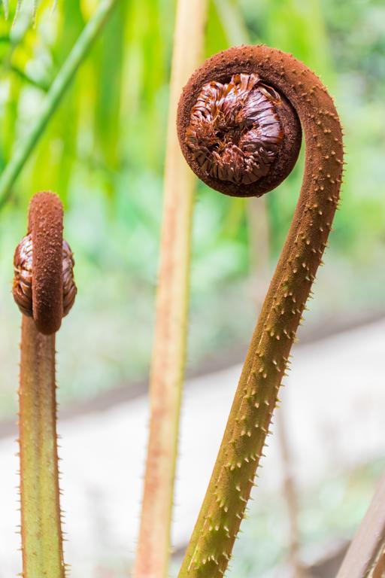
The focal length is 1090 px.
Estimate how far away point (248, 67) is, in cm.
46.7
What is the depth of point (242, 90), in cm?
47.0
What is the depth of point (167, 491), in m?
0.648
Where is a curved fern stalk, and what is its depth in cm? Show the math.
Position in the image: (40, 382)
Opposite edges: (40, 575), (43, 193)
Span in pixels = √((43 - 40)² + (575 - 193)²) = 382 px
True span ≈ 18.5 cm
Depth = focal length × true span / span in pixels = 1090 × 18.5 / 382 = 52.8 cm
